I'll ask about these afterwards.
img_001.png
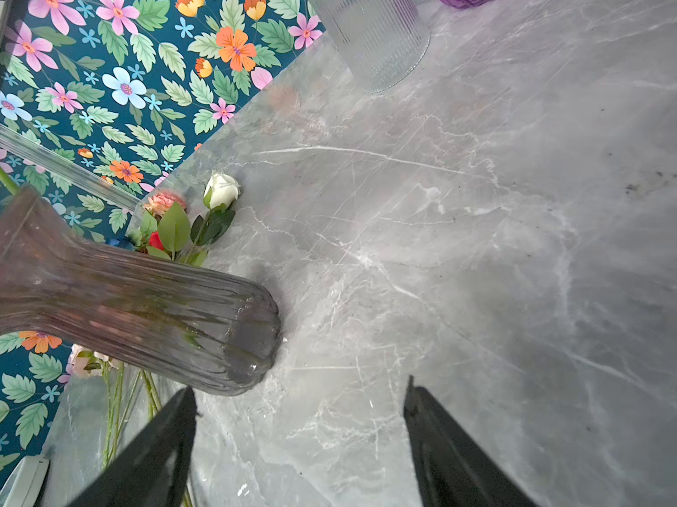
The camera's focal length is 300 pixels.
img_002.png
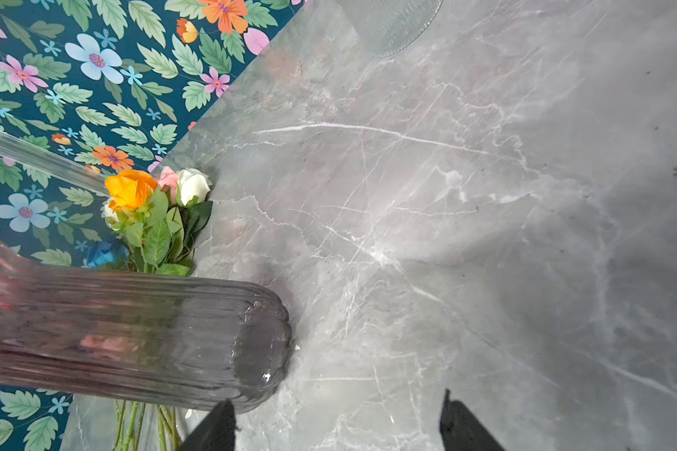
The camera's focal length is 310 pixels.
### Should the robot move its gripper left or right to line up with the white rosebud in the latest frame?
left

